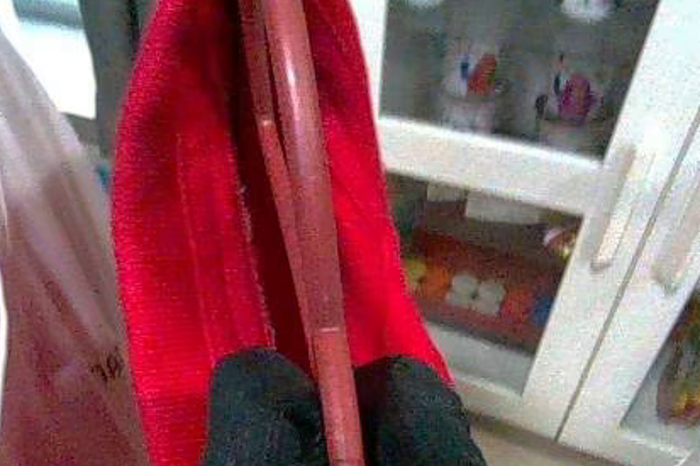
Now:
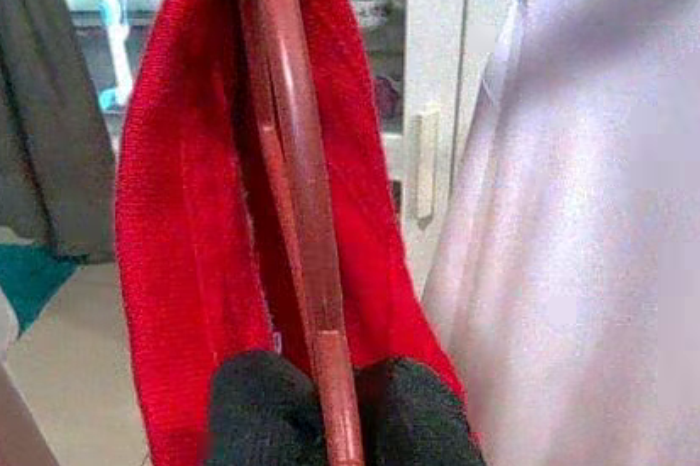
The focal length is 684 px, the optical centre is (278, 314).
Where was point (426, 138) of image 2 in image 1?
[634, 172]
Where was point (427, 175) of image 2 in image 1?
[622, 216]
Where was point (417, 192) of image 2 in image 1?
[604, 232]
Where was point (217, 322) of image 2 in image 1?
moved
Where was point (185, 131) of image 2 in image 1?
moved
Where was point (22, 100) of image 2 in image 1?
[146, 28]
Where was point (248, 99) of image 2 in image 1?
moved
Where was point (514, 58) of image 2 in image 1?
out of view
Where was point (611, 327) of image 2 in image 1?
out of view
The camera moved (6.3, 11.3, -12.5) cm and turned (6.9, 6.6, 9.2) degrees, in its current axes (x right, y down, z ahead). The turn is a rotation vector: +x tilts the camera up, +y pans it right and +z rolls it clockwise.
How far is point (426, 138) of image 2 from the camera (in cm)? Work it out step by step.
Same point in image 1: (634, 172)
Lens distortion: small
With the camera's turn undone = (634, 172) rotated by (-6.9, -6.6, -9.2) degrees = (515, 216)
Shift in x = 515 - 426 = 89 px
Pixels from centre = 515 - 278 = 237 px
Depth = (focal length * move right - pixels from centre * move ahead) / shift = (684 * 6.3 - 237 * (-12.5)) / 89 = (4309.2 - (-2962.5)) / 89 = 7271.7 / 89 = 81.7 cm
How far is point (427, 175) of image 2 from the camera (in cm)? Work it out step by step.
Same point in image 1: (622, 216)
Lens distortion: small
With the camera's turn undone = (622, 216) rotated by (-6.9, -6.6, -9.2) degrees = (512, 257)
Shift in x = 512 - 427 = 85 px
Pixels from centre = 512 - 278 = 234 px
Depth = (focal length * move right - pixels from centre * move ahead) / shift = (684 * 6.3 - 234 * (-12.5)) / 85 = (4309.2 - (-2925)) / 85 = 7234.2 / 85 = 85.1 cm
